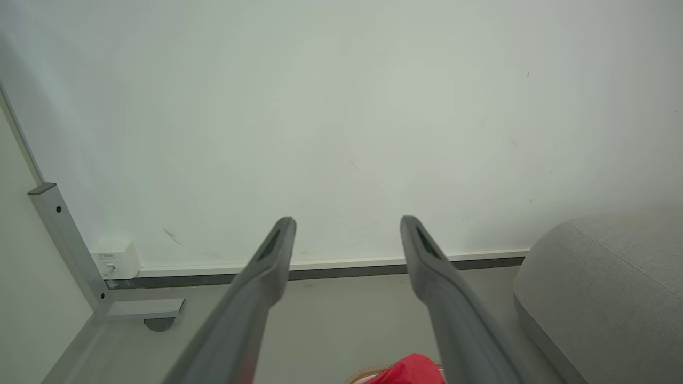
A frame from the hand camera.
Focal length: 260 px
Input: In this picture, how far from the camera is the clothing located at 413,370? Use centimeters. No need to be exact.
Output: About 41 centimeters
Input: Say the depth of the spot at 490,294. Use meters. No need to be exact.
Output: About 0.79 meters
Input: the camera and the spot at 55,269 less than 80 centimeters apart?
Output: Yep
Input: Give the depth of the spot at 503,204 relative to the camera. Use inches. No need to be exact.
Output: About 31 inches
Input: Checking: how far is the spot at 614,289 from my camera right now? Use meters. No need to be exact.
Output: About 0.43 meters
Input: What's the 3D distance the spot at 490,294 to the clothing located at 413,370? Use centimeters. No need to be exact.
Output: About 51 centimeters
